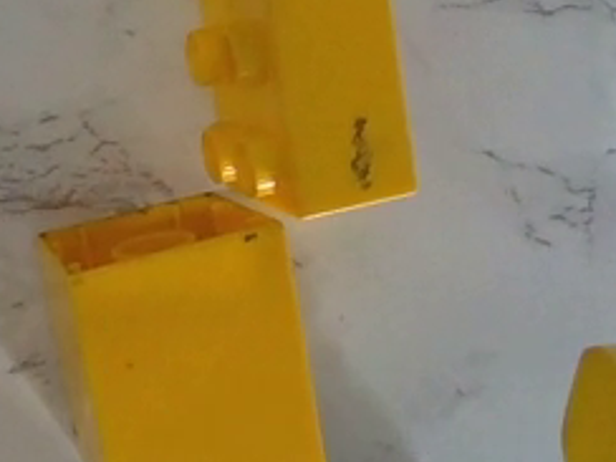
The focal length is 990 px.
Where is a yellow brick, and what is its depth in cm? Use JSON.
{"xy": [294, 46], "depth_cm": 14.0}
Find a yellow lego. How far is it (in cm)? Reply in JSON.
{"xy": [175, 316], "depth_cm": 13.6}
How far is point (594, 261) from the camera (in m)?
0.192
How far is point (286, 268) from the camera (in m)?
0.140
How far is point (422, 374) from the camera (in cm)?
18.2
